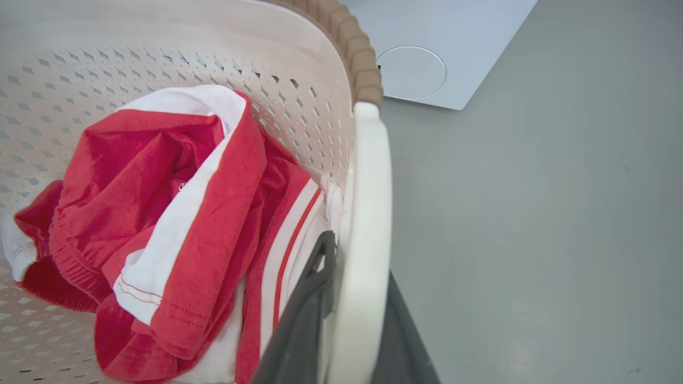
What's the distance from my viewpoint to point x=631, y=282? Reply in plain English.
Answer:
7.3 in from the camera.
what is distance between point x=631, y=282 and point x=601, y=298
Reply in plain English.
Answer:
Best guess: 1.1 in.
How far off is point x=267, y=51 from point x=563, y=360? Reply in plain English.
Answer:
The distance is about 10.6 in.
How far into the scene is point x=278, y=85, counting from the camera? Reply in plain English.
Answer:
That's 5.7 in.
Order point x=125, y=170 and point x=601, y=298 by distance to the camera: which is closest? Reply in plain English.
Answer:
Pretty sure it's point x=125, y=170.
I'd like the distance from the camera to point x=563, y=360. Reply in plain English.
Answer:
Its depth is about 7.1 in.
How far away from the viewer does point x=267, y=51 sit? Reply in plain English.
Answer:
The depth is 5.2 in.
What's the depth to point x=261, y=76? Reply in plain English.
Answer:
I'd say 5.7 in.
